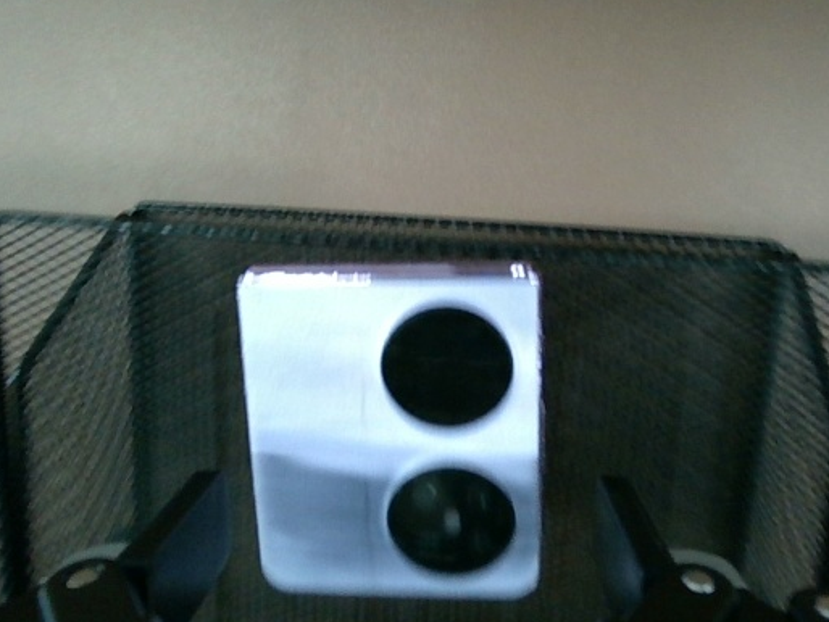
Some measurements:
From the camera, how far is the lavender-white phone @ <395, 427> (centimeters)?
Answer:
The camera is 15.2 cm from the lavender-white phone @ <395, 427>.
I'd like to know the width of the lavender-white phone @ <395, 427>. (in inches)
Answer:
About 2.9 in, judging by the image.
